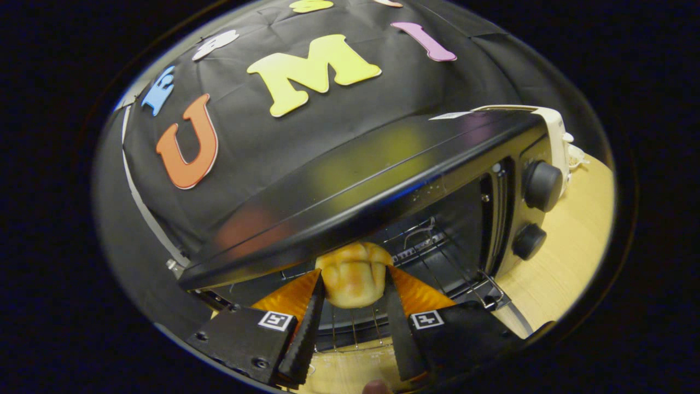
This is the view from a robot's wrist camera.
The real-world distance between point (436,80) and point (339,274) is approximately 625 mm.
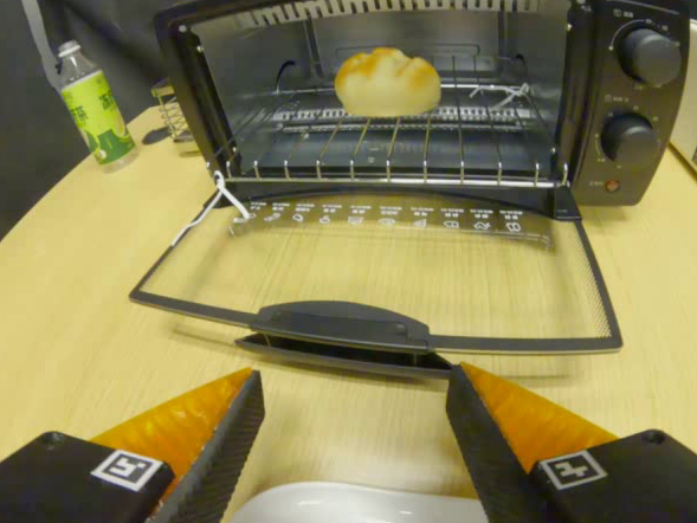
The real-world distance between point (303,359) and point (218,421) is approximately 72 mm.
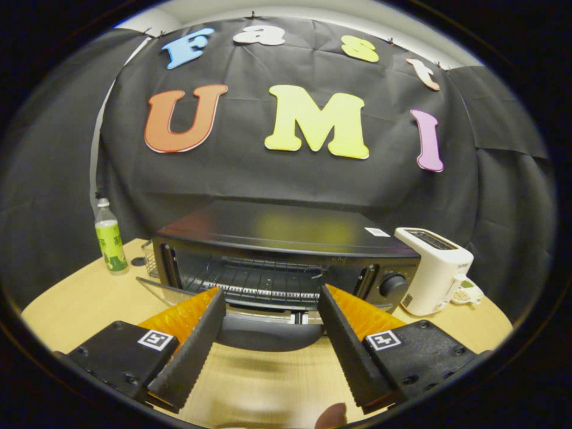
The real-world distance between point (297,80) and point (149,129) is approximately 570 mm.
